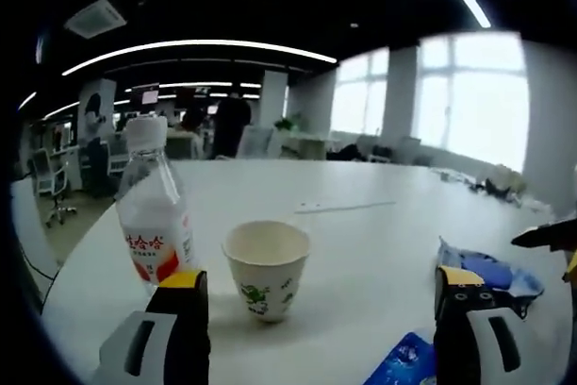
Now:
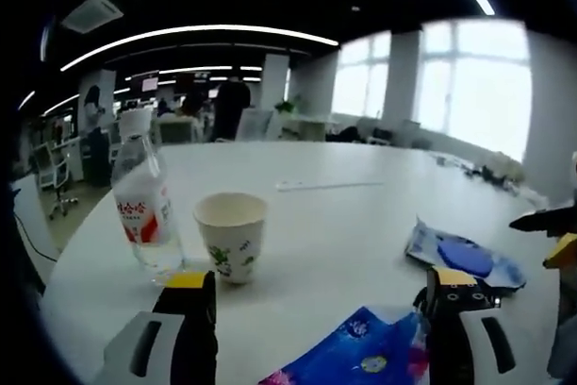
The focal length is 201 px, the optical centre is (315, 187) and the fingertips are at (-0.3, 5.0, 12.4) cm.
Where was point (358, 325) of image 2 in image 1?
[407, 350]
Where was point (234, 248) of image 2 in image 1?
[274, 287]
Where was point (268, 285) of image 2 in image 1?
[304, 321]
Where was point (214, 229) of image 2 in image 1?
[251, 267]
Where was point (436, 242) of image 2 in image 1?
[460, 261]
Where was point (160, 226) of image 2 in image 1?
[181, 264]
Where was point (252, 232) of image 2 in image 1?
[295, 269]
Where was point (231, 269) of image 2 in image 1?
[267, 308]
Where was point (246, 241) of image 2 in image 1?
[288, 278]
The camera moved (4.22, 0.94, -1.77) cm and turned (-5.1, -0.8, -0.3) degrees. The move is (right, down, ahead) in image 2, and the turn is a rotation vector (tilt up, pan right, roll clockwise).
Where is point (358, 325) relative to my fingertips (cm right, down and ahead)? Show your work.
In image 1: (407, 350)
Lens distortion: too large to triangulate
Depth by eye ≈ 14.7 cm
Right of the camera ≈ 3.9 cm
Down from the camera ≈ 12.4 cm
Offset = (right, down, depth) - fingertips = (3.9, 12.4, 14.7) - (-0.3, 5.0, 12.4) = (4.2, 7.4, 2.3) cm
If I closed now, would that point be between the fingertips? no
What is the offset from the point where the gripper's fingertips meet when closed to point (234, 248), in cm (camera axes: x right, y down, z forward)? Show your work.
In image 1: (274, 287)
Lens distortion: too large to triangulate
Depth by eye ≈ 16.2 cm
Right of the camera ≈ -7.2 cm
Down from the camera ≈ 5.4 cm
Offset = (right, down, depth) - fingertips = (-7.2, 5.4, 16.2) - (-0.3, 5.0, 12.4) = (-6.9, 0.4, 3.8) cm
If I closed now, would that point be between the fingertips? no
